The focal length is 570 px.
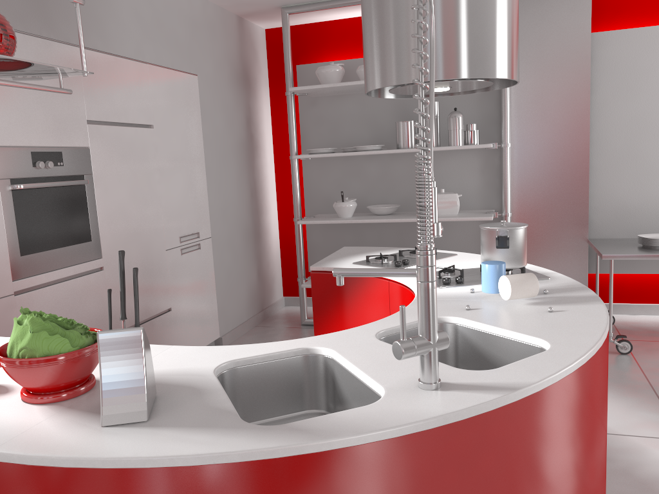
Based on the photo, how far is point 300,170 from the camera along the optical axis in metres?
5.33

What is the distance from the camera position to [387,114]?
186 inches

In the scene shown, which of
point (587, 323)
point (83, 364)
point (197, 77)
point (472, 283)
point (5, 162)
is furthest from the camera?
point (197, 77)

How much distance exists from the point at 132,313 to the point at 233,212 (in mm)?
1454

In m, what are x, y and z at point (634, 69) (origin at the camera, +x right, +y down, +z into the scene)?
(2.21, -1.29, 4.14)

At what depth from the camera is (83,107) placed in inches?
117

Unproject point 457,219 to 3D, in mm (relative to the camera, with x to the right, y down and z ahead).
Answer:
(924, -197, 4108)

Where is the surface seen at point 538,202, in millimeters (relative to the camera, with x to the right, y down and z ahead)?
(1618, -340, 4407)

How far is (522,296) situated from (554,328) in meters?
0.24

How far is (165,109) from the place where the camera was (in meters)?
3.68

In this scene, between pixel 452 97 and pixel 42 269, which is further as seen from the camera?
pixel 452 97

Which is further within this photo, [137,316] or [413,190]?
[413,190]

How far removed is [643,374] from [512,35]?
2338mm

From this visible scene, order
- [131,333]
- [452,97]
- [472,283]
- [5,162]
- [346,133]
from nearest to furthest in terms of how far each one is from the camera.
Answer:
[131,333] < [472,283] < [5,162] < [452,97] < [346,133]

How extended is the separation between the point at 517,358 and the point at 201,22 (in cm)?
352

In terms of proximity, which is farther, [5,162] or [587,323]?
[5,162]

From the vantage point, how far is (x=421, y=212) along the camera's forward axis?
3.82 feet

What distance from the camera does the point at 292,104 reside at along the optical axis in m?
4.59

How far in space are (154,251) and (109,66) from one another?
1110 millimetres

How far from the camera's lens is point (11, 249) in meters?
2.54

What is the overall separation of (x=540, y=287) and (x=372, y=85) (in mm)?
1031

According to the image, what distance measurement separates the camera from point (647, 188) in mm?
4234

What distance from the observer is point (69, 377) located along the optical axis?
1.25 m
